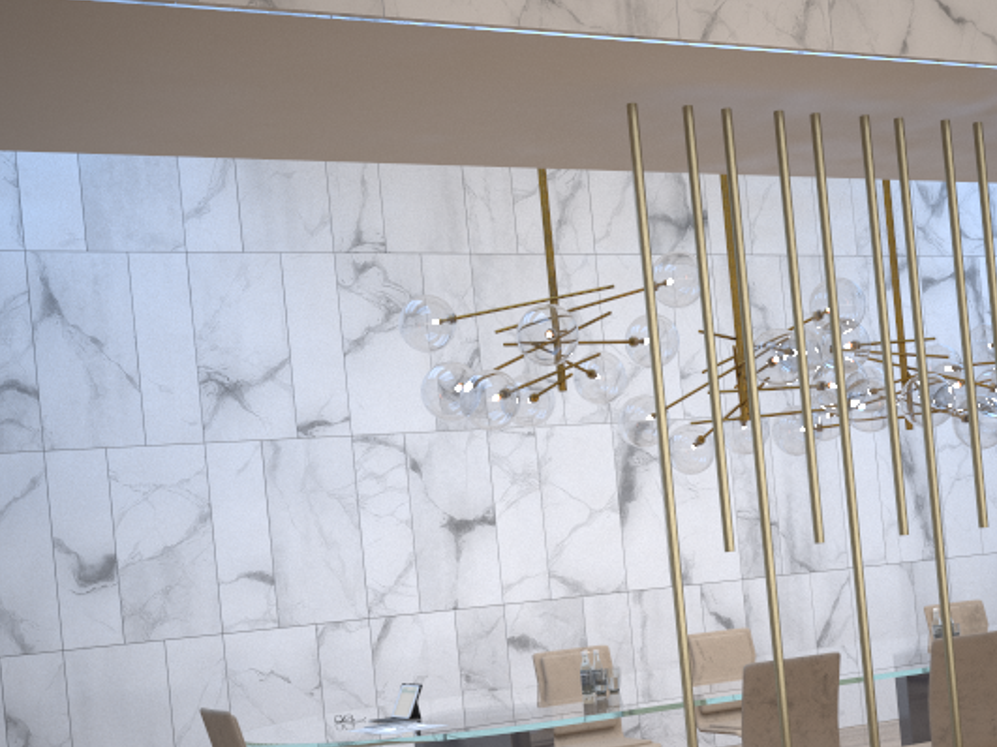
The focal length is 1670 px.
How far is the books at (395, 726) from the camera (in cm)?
729.5
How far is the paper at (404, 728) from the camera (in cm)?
719.8
